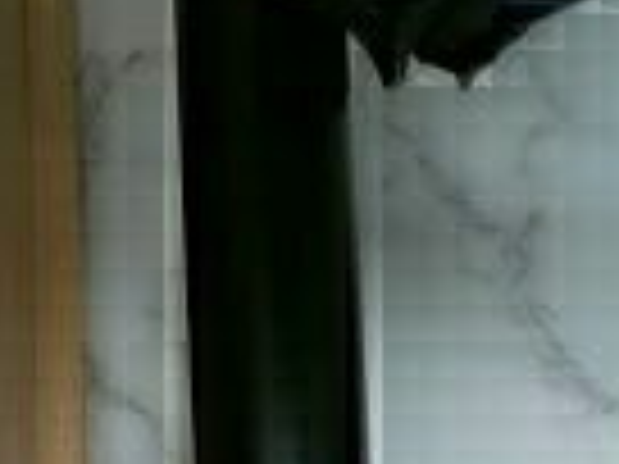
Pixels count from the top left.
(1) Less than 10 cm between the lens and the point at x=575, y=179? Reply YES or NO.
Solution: NO.
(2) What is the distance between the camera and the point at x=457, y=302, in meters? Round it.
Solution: The point at x=457, y=302 sits about 0.24 m away.
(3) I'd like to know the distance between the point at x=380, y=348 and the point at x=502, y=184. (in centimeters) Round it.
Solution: Roughly 3 cm.
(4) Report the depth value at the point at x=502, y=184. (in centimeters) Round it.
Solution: Maybe 24 cm.
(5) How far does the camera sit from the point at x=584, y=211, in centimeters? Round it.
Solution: That's 24 cm.
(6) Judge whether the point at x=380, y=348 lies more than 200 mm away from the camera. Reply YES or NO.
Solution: YES.
